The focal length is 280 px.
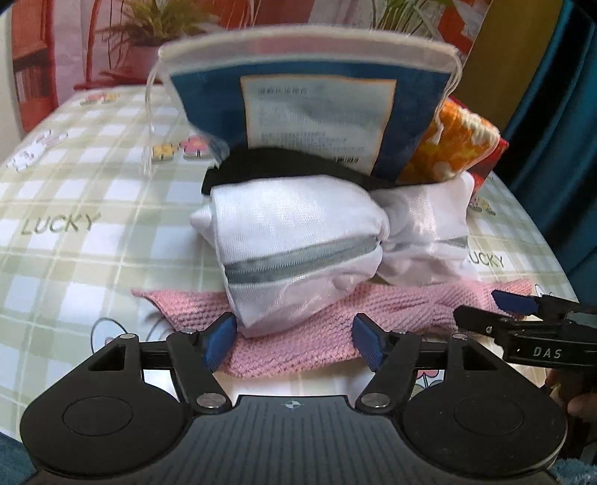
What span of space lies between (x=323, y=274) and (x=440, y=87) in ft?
0.427

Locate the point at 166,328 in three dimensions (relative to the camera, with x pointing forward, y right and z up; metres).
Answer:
(0.159, -0.079, -0.052)

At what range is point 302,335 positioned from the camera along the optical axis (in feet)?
0.502

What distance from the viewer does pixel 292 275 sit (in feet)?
0.452

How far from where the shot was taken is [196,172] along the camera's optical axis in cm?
26.5

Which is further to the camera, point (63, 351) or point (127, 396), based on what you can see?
point (63, 351)

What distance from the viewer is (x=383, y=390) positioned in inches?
2.44

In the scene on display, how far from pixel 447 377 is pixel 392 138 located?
14.8cm

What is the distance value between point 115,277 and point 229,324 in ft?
0.367

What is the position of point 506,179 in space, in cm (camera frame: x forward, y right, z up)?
(64.4, 66.6, 20.9)

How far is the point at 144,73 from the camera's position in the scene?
19.11 inches

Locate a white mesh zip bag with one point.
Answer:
(299,231)

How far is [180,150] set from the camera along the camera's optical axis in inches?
11.20

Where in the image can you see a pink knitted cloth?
[392, 302]

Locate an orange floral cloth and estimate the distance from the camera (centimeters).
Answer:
(448, 149), 17.0 centimeters

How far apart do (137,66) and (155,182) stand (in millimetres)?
479

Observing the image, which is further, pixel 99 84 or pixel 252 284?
pixel 99 84

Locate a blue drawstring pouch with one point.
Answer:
[209,101]

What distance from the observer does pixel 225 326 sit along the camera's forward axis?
0.117 meters

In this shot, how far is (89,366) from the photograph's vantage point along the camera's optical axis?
0.064 meters

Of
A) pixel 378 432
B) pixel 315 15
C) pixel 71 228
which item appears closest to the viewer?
pixel 378 432
